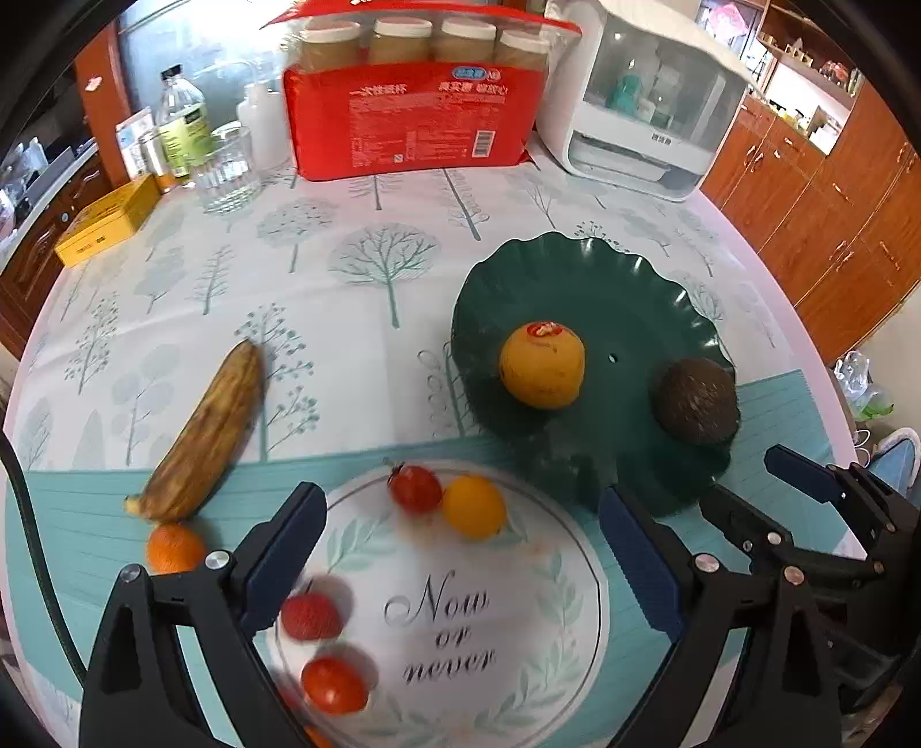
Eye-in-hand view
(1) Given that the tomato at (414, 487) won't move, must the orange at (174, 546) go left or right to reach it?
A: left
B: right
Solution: B
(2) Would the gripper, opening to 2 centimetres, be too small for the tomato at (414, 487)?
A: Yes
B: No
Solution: A
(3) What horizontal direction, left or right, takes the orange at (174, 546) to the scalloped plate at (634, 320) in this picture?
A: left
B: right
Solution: B
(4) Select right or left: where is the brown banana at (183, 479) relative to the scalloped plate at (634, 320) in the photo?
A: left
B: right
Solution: A
